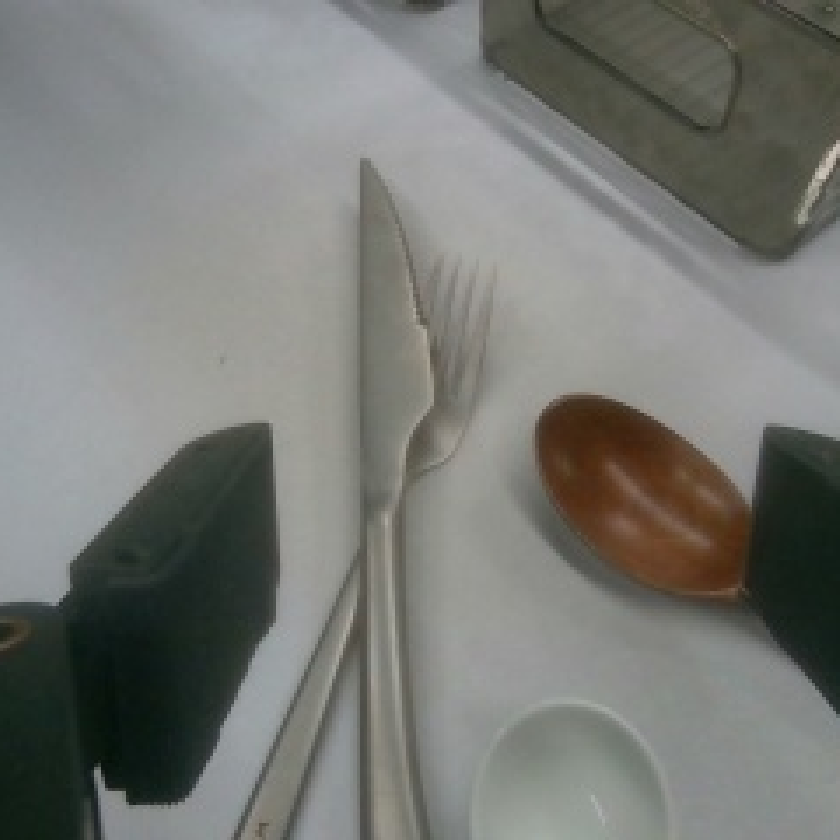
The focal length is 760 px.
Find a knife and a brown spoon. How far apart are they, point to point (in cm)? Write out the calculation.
Knife: pixel (397, 337), depth ≈ 21.9 cm
Brown spoon: pixel (649, 498), depth ≈ 19.0 cm
Gap across the image ≈ 7.8 cm
Depth gap = 21.9 − 19.0 = 2.9 cm
Total distance = √(gap across the image² + depth gap²) = √(7.8² + 2.9²) = 8.3 cm
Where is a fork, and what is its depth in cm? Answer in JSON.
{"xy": [453, 302], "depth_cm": 24.7}
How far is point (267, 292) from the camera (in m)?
0.25
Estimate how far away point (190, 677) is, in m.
0.07
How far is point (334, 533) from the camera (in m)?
0.21
